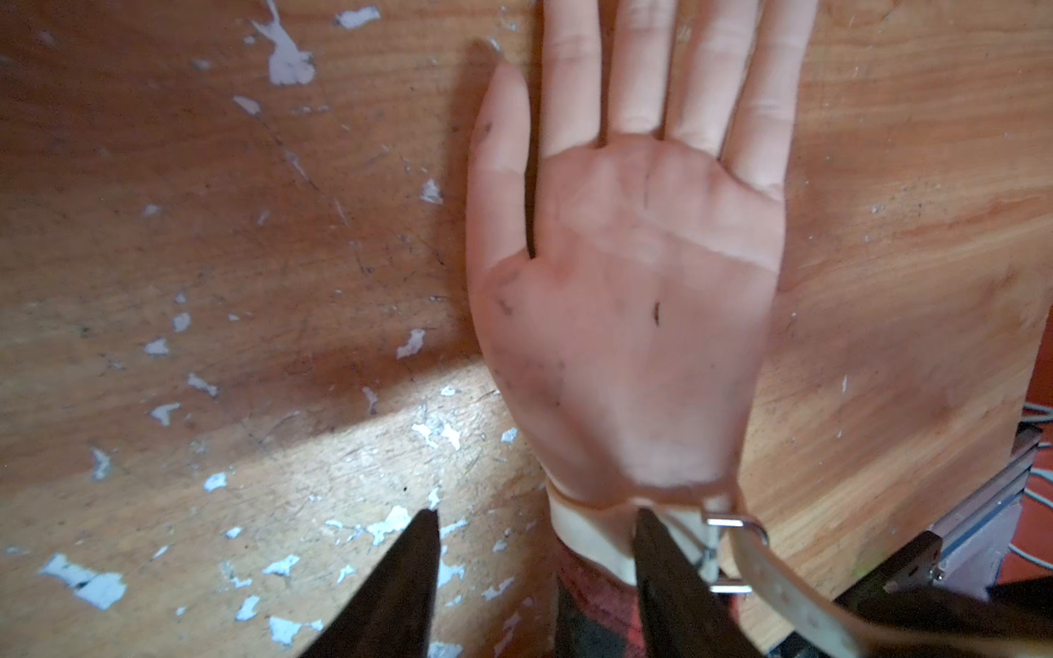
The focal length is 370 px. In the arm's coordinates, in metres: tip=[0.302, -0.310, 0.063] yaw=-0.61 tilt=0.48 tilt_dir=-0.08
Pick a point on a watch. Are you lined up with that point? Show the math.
Watch: at (592, 529)
Spot straight below the gripper: (482, 437)
Error right in the image ≈ 0.020 m
Error up in the image ≈ -0.009 m
Image right, in the arm's axes = (cos(yaw), sin(yaw)) = (cos(-0.61), sin(-0.61)) = (0.820, -0.573)
Image up, in the arm's axes = (-sin(yaw), cos(yaw)) = (0.573, 0.820)
Move = error right * image right + error up * image up = 0.020 * (0.820, -0.573) + (-0.009) * (0.573, 0.820) = (0.011, -0.019) m
Goal = tip + move = (0.302, -0.310) + (0.011, -0.019) = (0.313, -0.329) m
Distance to move = sqrt(0.011^2 + (-0.019)^2) = 0.022 m
Lined up (within 0.02 m)? 0.022 >= 0.02, so no
